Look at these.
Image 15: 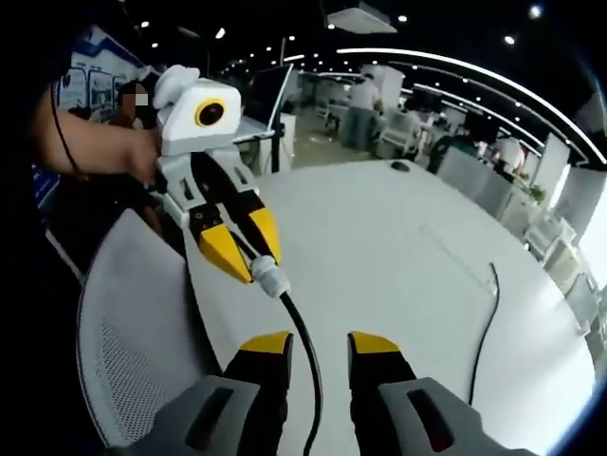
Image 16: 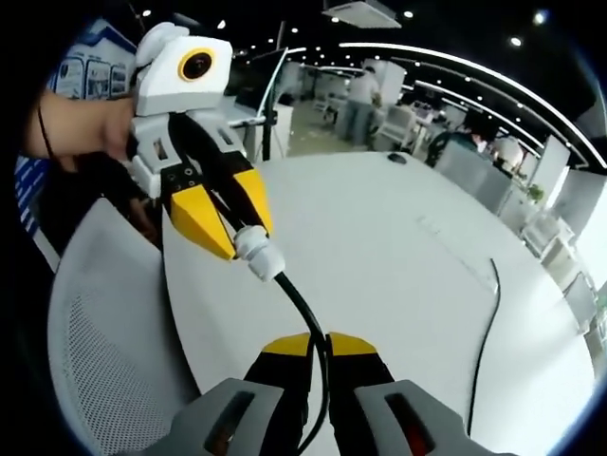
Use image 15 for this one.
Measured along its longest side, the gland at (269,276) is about 3.0 cm.
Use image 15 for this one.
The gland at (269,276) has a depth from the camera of 13.1 cm.
